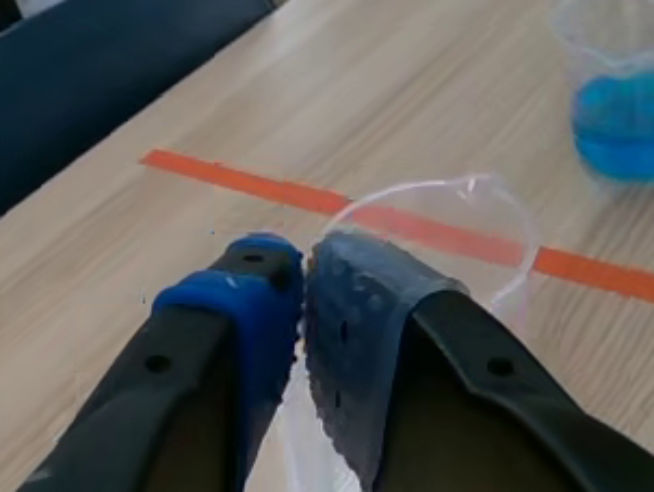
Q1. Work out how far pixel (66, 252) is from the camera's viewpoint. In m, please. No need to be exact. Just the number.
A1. 0.58

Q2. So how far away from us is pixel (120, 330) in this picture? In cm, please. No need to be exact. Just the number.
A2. 50

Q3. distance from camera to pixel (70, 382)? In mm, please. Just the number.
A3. 473

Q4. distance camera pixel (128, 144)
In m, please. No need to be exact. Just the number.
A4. 0.69

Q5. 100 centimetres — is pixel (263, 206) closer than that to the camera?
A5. yes

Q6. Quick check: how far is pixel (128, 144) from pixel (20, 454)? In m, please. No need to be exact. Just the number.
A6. 0.32

